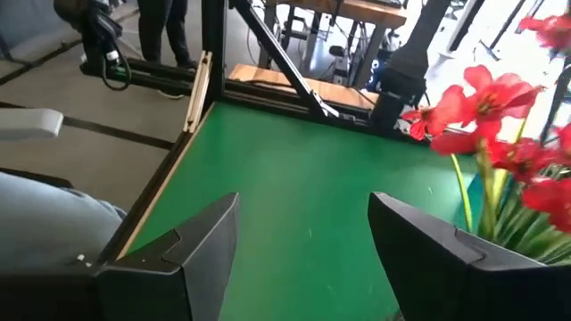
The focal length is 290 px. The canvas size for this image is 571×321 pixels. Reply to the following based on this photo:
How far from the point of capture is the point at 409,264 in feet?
0.265

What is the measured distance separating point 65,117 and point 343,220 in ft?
6.593

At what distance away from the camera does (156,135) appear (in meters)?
1.777

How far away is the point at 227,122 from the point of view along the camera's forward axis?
0.565m

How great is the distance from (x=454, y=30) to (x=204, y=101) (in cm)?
383.4

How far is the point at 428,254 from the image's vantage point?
0.072 meters

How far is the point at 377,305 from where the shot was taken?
348mm

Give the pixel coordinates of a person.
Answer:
(170, 28)

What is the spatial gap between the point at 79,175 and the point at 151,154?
0.356 meters

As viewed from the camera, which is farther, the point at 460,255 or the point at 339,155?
the point at 339,155

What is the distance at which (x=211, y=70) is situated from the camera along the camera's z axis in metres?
0.567

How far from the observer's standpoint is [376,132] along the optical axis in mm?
602

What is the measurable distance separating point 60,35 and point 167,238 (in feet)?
10.934

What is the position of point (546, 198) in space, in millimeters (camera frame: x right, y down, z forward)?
(146, 22, 159)

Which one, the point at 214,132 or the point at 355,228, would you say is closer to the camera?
the point at 355,228

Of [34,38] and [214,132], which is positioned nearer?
[214,132]

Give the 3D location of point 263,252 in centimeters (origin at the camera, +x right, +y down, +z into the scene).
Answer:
(-2.6, 12.2, 37.5)

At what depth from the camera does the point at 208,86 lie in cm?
58.5
